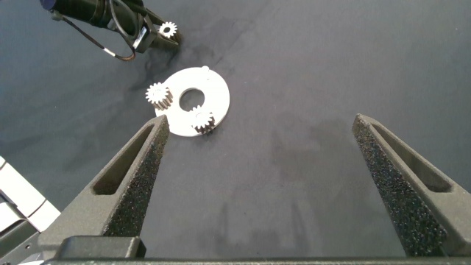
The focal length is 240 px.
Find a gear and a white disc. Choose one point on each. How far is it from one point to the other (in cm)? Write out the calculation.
Gear: at (159, 96), depth ~ 41.8 cm
White disc: at (200, 78), depth ~ 44.4 cm
Gap in the image plane ~ 7.8 cm
Depth gap = 44.4 - 41.8 = 2.6 cm
Distance = sqrt(gap in the image plane**2 + depth gap**2) = sqrt(7.8**2 + 2.6**2) = 8.2 cm
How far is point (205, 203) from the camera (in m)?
0.38
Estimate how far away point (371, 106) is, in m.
0.40
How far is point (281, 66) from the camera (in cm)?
44.8
